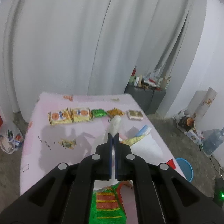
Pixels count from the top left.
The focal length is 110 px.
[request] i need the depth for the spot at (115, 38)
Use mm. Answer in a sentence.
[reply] It's 764 mm away.
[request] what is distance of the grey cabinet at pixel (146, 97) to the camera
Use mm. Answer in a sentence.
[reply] It's roughly 1209 mm from the lens.
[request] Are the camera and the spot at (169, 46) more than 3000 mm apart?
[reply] No
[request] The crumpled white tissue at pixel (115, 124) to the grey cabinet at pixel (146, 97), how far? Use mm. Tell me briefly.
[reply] 1173 mm or so.
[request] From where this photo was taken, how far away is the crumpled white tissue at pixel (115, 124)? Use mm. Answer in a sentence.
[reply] The crumpled white tissue at pixel (115, 124) sits about 122 mm away.
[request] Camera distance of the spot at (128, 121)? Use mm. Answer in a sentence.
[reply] I'd say 539 mm.
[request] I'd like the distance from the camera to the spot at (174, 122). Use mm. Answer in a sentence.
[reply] It's about 1534 mm away.
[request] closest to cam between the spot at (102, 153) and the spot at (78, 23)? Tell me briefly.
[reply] Should be the spot at (102, 153).
